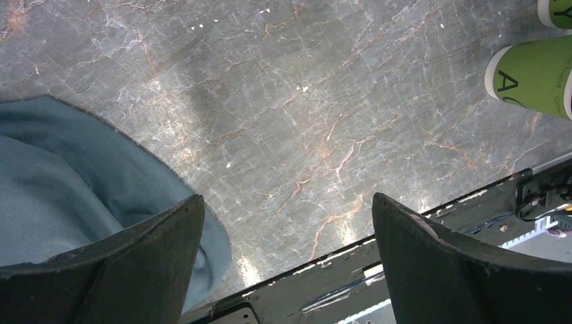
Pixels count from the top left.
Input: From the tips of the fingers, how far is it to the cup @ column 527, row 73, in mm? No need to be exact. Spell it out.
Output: two hundred ninety-eight millimetres
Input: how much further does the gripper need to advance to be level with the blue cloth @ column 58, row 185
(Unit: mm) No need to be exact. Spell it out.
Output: thirty-two millimetres
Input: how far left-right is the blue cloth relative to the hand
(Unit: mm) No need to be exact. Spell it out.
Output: left: one hundred fifty-four millimetres
